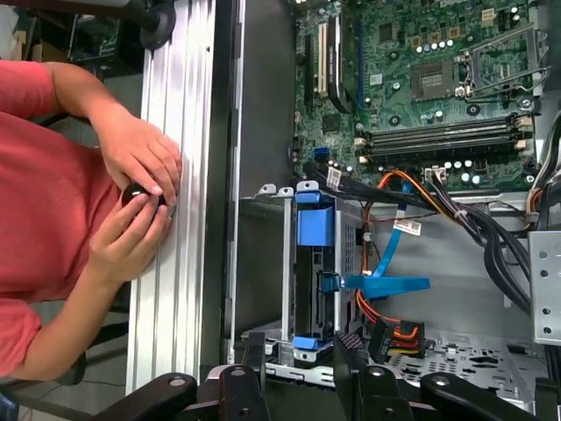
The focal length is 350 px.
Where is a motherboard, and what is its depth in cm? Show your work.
Position in the image: (417, 87)
Edges: (295, 94), (534, 96)
Size in the image = sqrt((534 - 295)^2 + (96 - 94)^2) = 239 px
True size: about 25.1 cm
Distance from the camera = focal length * true size / size in the image = 350 * 25.1 / 239 = 36.8 cm
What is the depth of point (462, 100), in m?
0.349
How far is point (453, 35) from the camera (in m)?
0.353
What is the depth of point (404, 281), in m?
0.211
